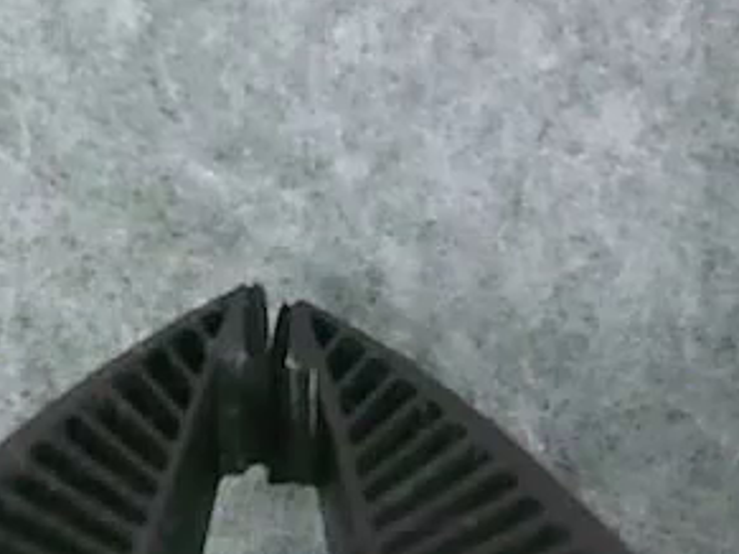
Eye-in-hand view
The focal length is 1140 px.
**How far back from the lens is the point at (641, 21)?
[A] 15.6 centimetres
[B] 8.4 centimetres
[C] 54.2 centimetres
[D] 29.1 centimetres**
A

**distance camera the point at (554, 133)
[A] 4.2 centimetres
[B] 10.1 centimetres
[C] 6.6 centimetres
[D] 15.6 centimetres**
D

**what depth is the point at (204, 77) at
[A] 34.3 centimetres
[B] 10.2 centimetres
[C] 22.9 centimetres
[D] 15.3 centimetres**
D

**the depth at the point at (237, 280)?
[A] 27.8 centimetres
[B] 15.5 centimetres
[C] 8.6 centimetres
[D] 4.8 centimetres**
B

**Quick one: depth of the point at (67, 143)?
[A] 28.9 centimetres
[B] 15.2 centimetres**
B

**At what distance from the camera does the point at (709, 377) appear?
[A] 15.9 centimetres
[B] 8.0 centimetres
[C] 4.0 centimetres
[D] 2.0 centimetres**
A

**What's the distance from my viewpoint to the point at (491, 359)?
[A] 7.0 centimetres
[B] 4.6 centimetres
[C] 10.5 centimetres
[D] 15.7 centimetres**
D

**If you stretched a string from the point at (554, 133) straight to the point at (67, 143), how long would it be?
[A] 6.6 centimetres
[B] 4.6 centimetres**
A

